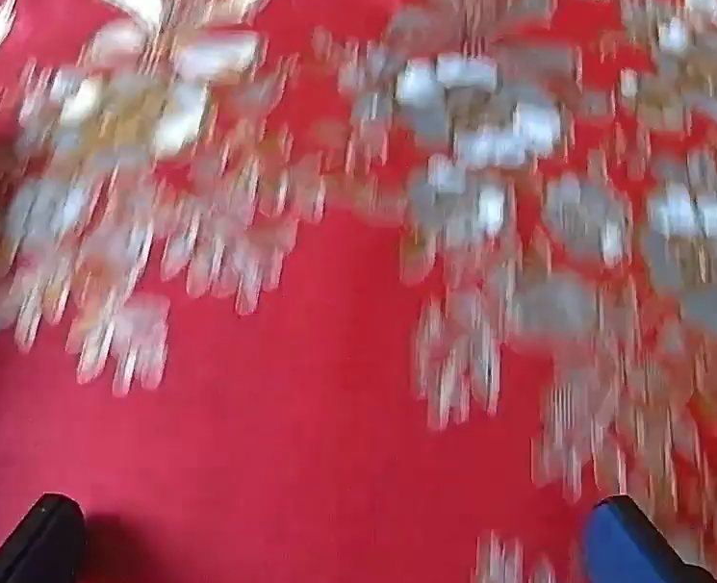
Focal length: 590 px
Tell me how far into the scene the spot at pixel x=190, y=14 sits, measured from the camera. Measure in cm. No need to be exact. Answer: About 19 centimetres.
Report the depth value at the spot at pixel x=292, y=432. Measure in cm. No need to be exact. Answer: About 12 centimetres.
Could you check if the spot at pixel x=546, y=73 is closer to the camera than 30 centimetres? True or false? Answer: True.
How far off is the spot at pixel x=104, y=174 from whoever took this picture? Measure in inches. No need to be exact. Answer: About 6 inches.
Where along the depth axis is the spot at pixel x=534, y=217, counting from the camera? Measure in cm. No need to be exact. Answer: About 15 centimetres.
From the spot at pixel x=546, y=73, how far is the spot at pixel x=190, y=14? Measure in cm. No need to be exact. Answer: About 13 centimetres.
